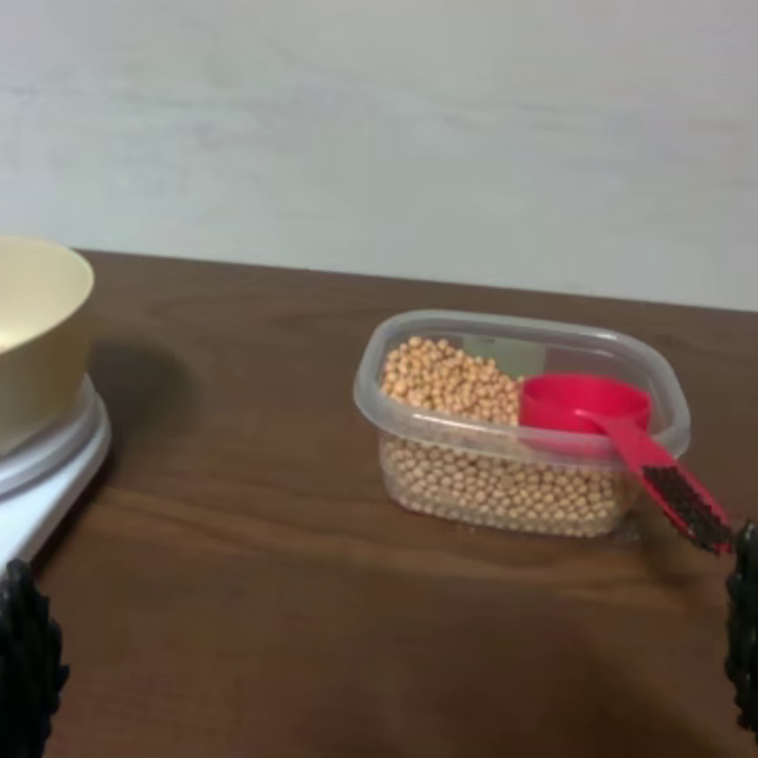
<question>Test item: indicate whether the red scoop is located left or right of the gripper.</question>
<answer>Right</answer>
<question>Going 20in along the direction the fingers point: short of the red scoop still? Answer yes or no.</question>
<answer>No</answer>
